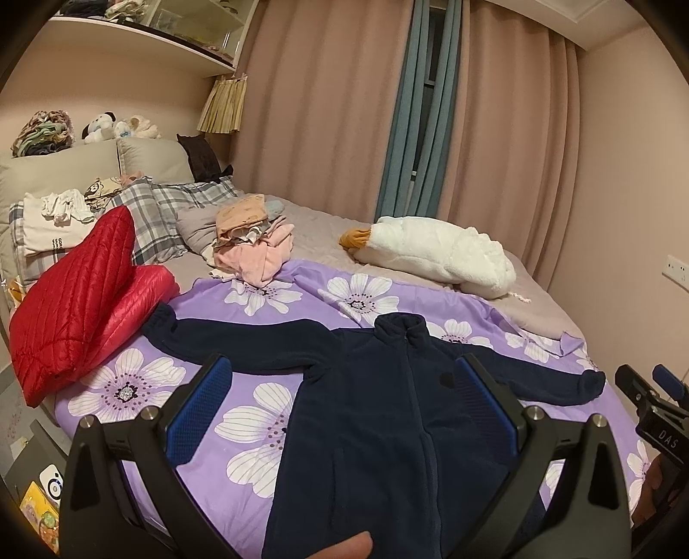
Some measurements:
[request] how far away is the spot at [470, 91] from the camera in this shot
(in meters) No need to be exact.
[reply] About 1.13 meters.
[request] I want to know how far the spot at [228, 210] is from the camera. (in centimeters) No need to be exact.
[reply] Roughly 82 centimeters.
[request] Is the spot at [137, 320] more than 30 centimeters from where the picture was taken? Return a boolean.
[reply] true
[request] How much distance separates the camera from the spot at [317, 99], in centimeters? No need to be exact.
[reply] That's 131 centimeters.
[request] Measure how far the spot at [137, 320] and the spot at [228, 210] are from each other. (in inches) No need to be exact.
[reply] About 20 inches, straight-line.
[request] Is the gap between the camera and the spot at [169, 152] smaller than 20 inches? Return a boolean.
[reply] false
